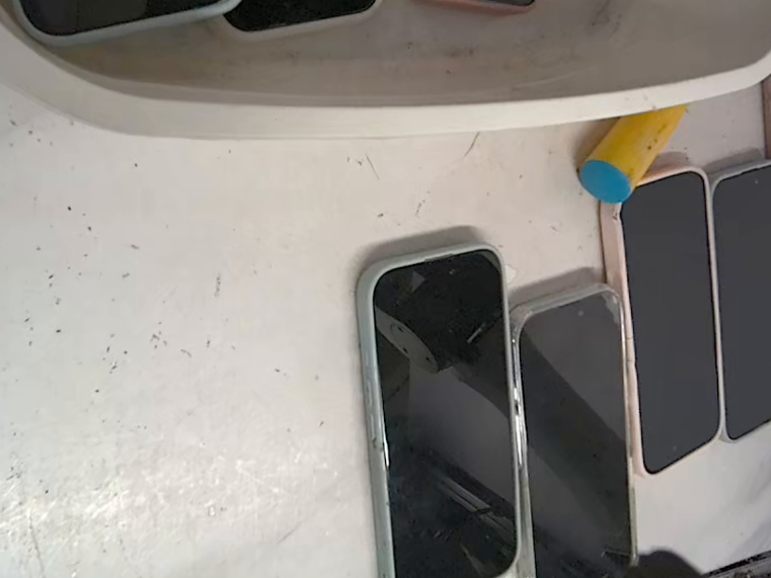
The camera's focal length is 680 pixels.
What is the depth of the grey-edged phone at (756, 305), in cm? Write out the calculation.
Real size ~ 15.0 cm
Opposite edges: (749, 165), (762, 425)
Apparent size = sqrt((762 - 749)**2 + (425 - 165)**2) = 260 px
Distance from the camera = focal length * real size / apparent size = 680 * 15.0 / 260 = 39.2 cm
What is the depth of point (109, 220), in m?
0.24
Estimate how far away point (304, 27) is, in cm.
26.0
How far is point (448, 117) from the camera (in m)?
0.21
